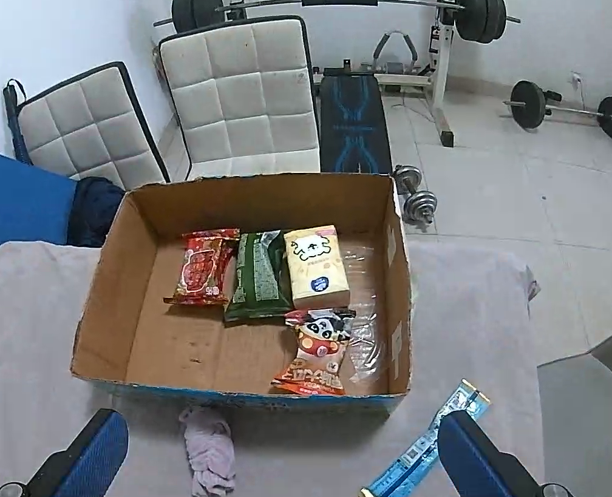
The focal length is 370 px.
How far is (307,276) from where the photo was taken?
40.9cm

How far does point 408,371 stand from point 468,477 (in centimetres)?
22.2

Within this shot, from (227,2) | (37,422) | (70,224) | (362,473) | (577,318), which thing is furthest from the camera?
(227,2)

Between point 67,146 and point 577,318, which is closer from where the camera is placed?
point 67,146

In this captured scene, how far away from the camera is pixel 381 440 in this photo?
0.347m

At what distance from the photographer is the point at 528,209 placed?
1.450m

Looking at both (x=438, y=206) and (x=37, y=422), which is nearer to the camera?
(x=37, y=422)

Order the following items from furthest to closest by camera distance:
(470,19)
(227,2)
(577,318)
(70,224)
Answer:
1. (227,2)
2. (470,19)
3. (577,318)
4. (70,224)

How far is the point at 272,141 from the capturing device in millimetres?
1061

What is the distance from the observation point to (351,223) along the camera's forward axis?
480mm

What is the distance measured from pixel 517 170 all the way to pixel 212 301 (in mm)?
1705

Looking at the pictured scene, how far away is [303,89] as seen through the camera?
0.942m

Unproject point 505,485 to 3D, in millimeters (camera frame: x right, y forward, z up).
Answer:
(47, 64, -52)

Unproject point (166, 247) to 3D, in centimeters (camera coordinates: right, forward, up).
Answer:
(-19.7, 50.8, 0.4)

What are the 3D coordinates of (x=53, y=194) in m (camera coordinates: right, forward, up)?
(-0.685, 0.857, 0.176)

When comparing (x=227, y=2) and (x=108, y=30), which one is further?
(x=227, y=2)

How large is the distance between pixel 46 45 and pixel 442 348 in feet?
4.534

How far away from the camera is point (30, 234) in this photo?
0.777 m

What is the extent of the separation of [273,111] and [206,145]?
229mm

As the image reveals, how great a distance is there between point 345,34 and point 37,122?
1.555m

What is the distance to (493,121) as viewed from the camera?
1.859 metres

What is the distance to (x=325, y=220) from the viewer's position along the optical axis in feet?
1.573

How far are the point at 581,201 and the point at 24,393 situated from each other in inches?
84.04
